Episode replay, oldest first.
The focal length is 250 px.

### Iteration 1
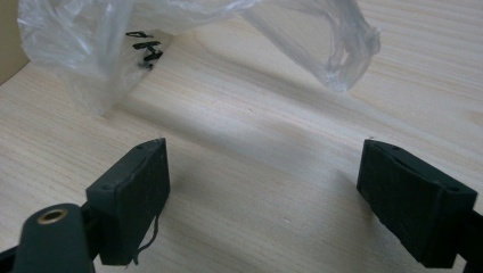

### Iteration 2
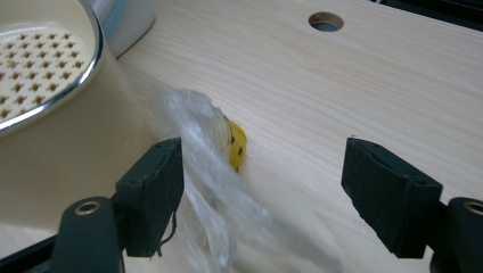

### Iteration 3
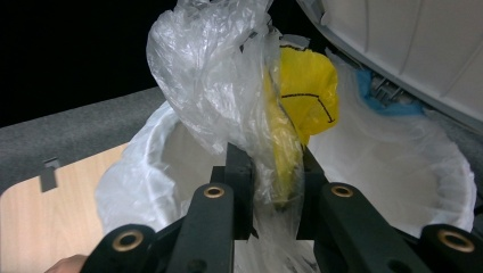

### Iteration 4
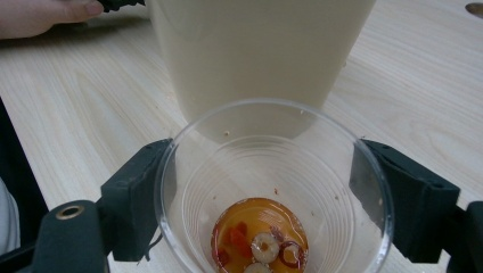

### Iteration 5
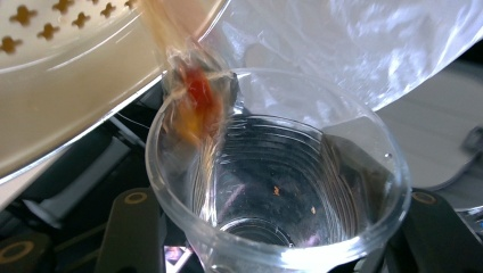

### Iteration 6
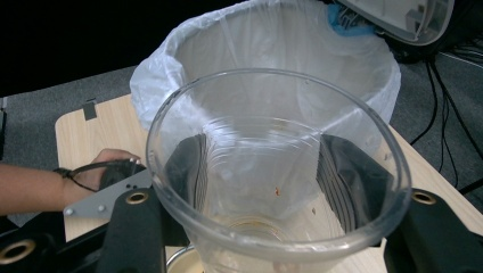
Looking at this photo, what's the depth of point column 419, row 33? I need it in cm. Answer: 18.8 cm
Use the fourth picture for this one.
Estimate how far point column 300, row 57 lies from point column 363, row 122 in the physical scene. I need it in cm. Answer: 10.7 cm
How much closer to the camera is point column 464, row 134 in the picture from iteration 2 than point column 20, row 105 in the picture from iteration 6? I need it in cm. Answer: 106.9 cm
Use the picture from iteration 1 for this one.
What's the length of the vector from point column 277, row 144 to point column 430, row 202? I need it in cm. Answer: 6.3 cm
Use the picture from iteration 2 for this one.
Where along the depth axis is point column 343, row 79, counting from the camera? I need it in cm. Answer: 29.2 cm
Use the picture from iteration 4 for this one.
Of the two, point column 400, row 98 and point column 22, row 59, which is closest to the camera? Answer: point column 400, row 98
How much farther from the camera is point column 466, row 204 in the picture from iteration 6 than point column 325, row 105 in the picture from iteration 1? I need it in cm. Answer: 28.3 cm
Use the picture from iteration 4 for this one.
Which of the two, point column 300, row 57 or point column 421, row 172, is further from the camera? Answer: point column 300, row 57
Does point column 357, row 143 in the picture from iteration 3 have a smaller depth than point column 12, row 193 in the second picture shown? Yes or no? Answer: no
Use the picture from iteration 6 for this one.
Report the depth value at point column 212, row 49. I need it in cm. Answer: 29.9 cm
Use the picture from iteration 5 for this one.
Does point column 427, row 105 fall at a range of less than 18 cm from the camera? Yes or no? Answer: no
